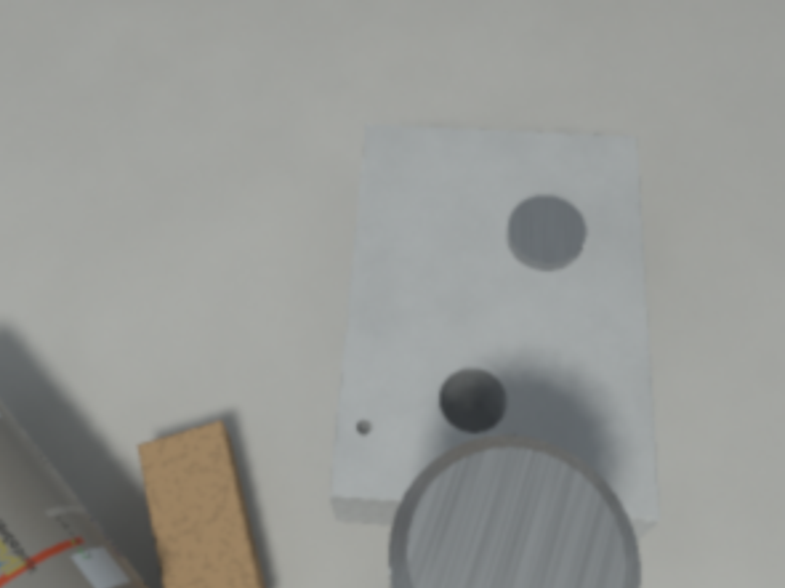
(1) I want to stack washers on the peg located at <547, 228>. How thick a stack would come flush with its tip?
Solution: 0.006m
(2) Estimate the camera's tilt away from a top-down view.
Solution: 25 deg
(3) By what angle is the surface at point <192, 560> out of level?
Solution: 0 deg
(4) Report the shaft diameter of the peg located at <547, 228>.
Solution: 0.027m
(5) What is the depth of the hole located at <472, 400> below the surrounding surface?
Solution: 0.036m
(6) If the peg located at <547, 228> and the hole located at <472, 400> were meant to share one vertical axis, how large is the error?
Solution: 0.067m
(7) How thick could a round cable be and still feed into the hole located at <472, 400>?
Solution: 0.022m
